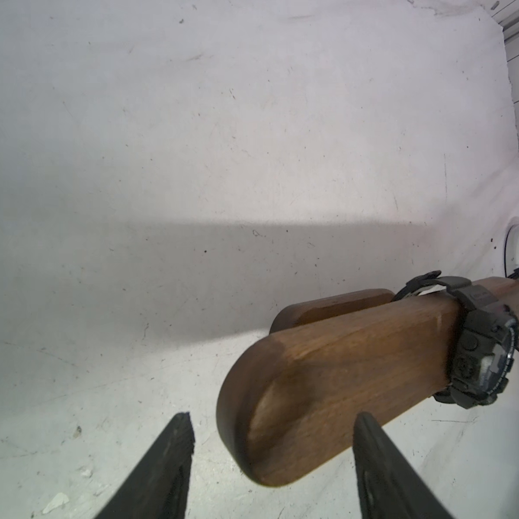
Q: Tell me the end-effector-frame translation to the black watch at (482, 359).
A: 0.111 m right, 0.023 m down and 0.051 m forward
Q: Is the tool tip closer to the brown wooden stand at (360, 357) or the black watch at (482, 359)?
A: brown wooden stand
